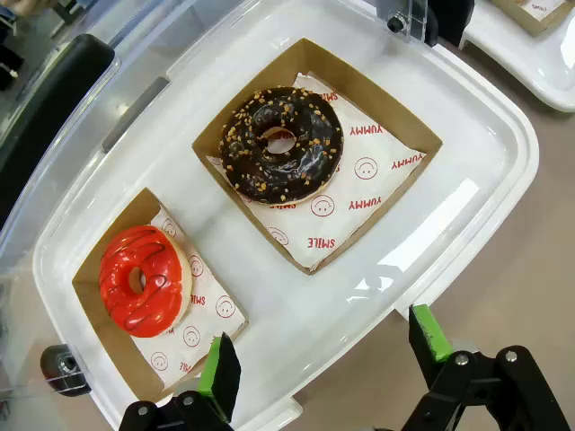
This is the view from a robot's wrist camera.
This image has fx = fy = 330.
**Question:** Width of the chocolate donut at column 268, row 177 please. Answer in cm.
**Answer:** ~8.9 cm

